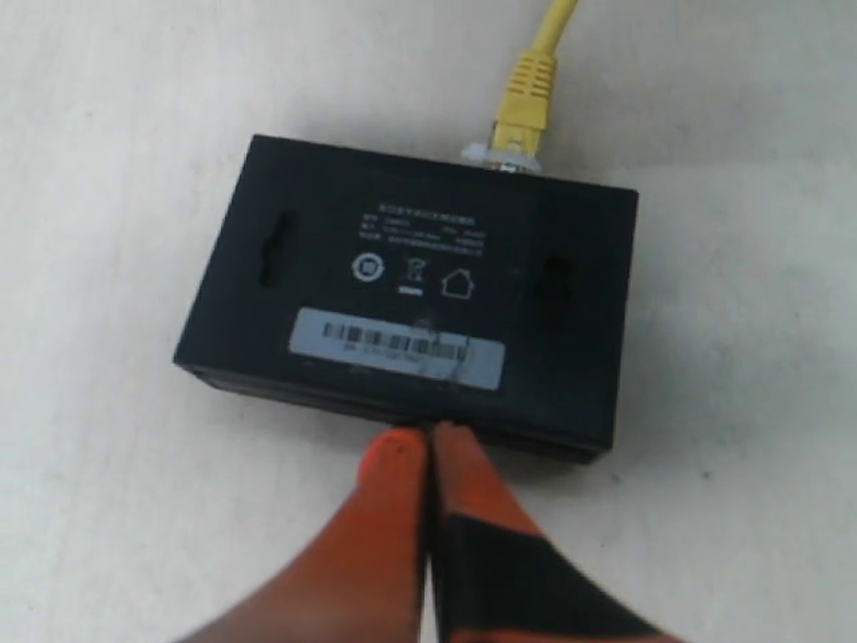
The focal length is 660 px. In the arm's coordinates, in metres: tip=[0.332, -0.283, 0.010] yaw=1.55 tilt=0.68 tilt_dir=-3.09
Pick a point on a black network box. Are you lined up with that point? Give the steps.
Black network box: pixel (417, 287)
Spot straight below the gripper: (439, 473)
Gap right in the image ≈ -0.003 m
Gap up in the image ≈ 0.033 m
Image right, in the arm's axes = (cos(yaw), sin(yaw)) = (cos(1.55), sin(1.55)) = (0.021, 1.000)
Image up, in the arm's axes = (-sin(yaw), cos(yaw)) = (-1.000, 0.021)
Move = gap right × image right + gap up × image up = -0.003 × (0.021, 1.000) + 0.033 × (-1.000, 0.021) = (-0.033, -0.002) m
Target = tip + move = (0.332, -0.283) + (-0.033, -0.002) = (0.299, -0.285) m
Distance to move = √((-0.033)² + (-0.002)²) = 0.033 m
Lined up (within 0.02 m)? 0.033 ≥ 0.02, so no
